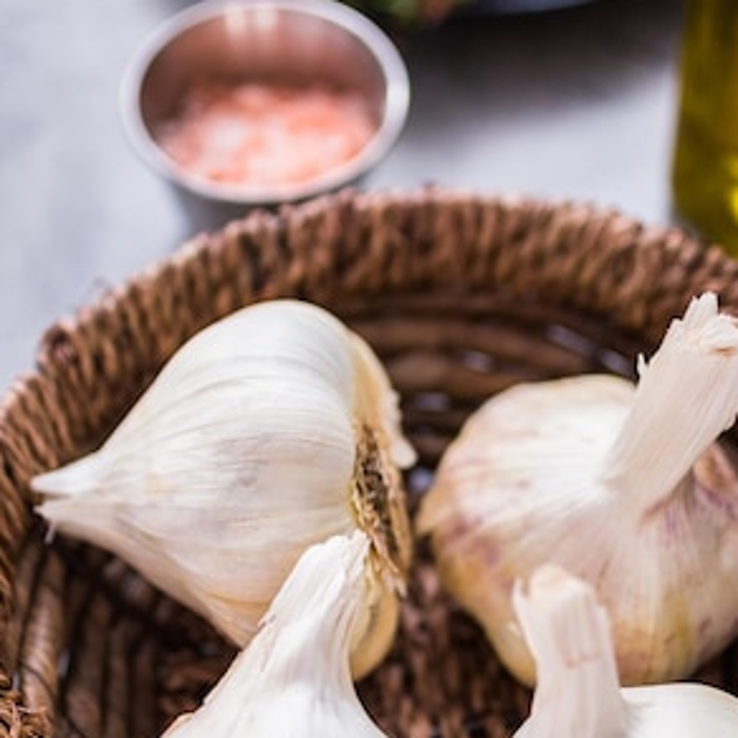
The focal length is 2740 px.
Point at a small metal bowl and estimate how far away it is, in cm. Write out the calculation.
Position in the image: (264, 61)
Edge pixels: (122, 89), (405, 74)
Span in pixels = sqrt((405 - 122)^2 + (89 - 74)^2) = 283 px
True span: about 6.2 cm
Depth = focal length * true span / span in pixels = 2740 * 6.2 / 283 = 60.0 cm
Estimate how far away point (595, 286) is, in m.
0.516
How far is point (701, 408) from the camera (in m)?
0.465
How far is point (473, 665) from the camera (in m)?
0.517
